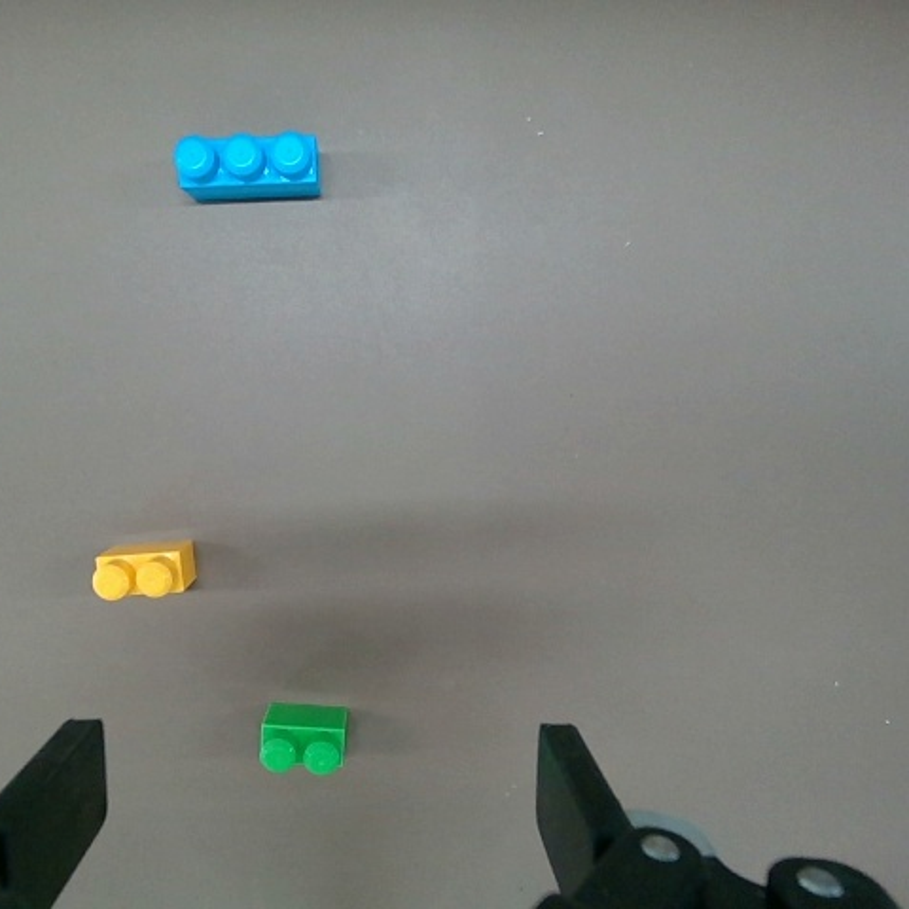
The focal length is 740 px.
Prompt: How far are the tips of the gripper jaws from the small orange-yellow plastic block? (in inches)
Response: 14.8 in

